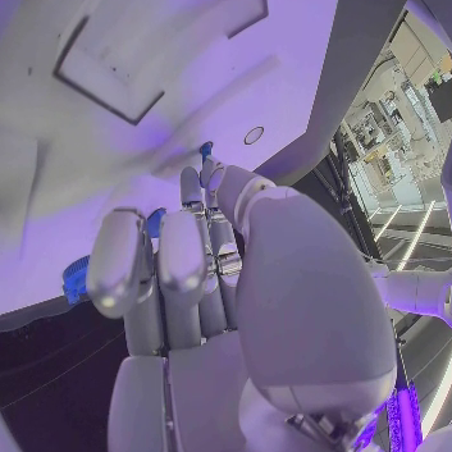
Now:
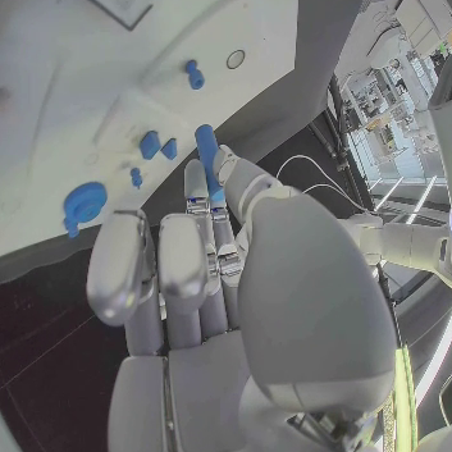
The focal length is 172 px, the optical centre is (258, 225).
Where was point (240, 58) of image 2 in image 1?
[258, 134]
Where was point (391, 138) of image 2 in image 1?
[388, 168]
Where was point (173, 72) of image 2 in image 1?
[187, 154]
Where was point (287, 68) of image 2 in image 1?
[299, 132]
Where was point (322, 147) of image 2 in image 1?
[325, 191]
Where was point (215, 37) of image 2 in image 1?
[234, 117]
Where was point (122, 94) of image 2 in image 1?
[129, 180]
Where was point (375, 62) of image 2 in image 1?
[371, 95]
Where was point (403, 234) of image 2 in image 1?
[409, 284]
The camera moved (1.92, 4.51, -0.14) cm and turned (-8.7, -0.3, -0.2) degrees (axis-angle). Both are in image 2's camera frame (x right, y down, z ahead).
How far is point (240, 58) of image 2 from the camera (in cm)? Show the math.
Same point in image 1: (258, 134)
Lens distortion: too large to triangulate
Estimated depth ≈ 15.2 cm
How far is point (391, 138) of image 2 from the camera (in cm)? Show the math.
Same point in image 1: (388, 168)
Lens distortion: too large to triangulate
Estimated depth ≈ 240.6 cm
